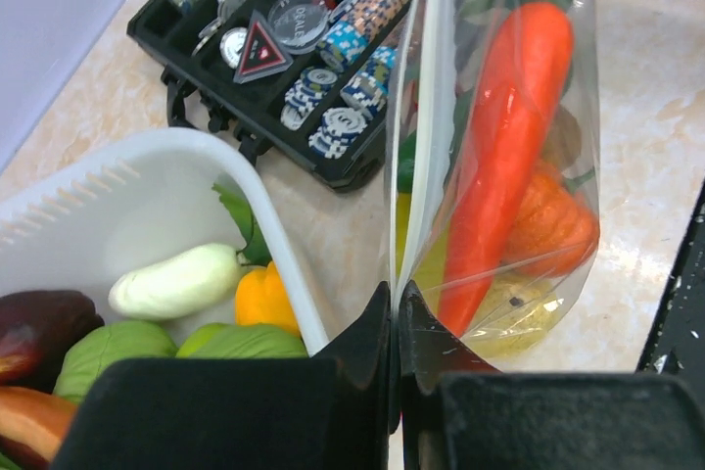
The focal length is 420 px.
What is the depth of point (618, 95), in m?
0.387
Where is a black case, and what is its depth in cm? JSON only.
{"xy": [243, 105], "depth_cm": 39.8}
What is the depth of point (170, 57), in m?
0.435
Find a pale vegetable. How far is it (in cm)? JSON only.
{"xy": [179, 286], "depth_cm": 35.3}
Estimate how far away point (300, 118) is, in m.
0.394
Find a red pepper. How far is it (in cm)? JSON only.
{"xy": [531, 49], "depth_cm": 19.9}
